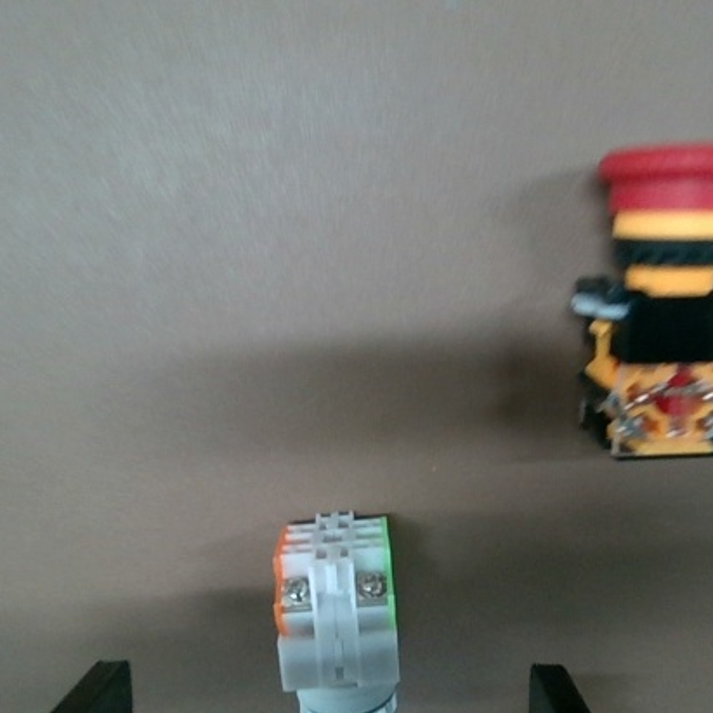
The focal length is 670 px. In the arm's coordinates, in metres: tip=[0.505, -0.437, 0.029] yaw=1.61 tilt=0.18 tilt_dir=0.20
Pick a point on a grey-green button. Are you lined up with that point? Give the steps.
Grey-green button: at (335, 634)
Going straight down, the gripper lands at: (332, 678)
Offset right in the picture ≈ 0.001 m
Offset up in the picture ≈ 0.012 m
Picture right, in the arm's axes = (cos(yaw), sin(yaw)) = (cos(1.61), sin(1.61)) = (-0.039, 0.999)
Picture up, in the arm's axes = (-sin(yaw), cos(yaw)) = (-0.999, -0.039)
Move = offset right × picture right + offset up × picture up = 0.001 × (-0.039, 0.999) + 0.012 × (-0.999, -0.039) = (-0.012, 0.001) m
New position = tip + move = (0.505, -0.437) + (-0.012, 0.001) = (0.493, -0.436) m
Distance to move = √((-0.012)² + 0.001²) = 0.012 m
Lined up (within 0.02 m)? 0.012 < 0.02, so yes
